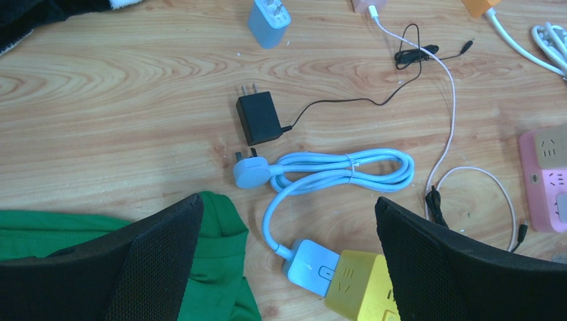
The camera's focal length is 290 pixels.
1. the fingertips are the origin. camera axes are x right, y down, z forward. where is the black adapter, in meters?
(-0.029, -0.062, 0.146)
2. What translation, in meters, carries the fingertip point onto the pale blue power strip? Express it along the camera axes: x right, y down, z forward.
(0.020, 0.079, 0.135)
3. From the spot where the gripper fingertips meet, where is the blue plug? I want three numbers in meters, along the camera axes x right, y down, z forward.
(-0.035, -0.008, 0.129)
